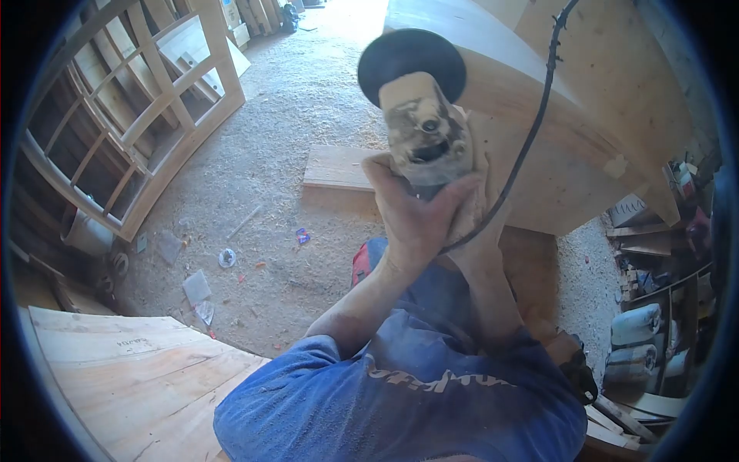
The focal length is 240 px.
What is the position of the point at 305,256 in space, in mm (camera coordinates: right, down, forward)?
(-255, 116, 921)

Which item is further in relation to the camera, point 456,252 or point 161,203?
point 161,203

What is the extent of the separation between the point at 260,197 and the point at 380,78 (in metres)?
0.937

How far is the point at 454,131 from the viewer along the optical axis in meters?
0.175

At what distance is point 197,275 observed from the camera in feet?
2.714

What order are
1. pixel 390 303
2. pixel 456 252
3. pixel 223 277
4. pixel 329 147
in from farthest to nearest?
pixel 329 147
pixel 223 277
pixel 390 303
pixel 456 252

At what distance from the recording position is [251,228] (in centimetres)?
93.1

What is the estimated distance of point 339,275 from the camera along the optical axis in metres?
0.918

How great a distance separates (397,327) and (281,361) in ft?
0.987

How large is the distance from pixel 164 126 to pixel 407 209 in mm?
1709

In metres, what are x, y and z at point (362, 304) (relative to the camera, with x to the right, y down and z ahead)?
(-0.010, 0.106, 0.310)

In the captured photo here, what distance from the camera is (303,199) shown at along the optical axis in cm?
101.1

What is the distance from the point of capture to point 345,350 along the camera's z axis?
12.99 inches

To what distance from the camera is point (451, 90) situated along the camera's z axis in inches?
8.27

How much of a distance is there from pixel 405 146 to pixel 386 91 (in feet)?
0.170

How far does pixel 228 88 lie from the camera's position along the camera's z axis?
1053 millimetres

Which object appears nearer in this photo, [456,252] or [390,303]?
[456,252]

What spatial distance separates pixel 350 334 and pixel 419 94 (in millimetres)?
317

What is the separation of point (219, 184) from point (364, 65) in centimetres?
108.3

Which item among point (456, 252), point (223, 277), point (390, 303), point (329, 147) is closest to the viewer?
point (456, 252)

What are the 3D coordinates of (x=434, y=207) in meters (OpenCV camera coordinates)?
(0.063, -0.020, 0.224)

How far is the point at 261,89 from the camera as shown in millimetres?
1242
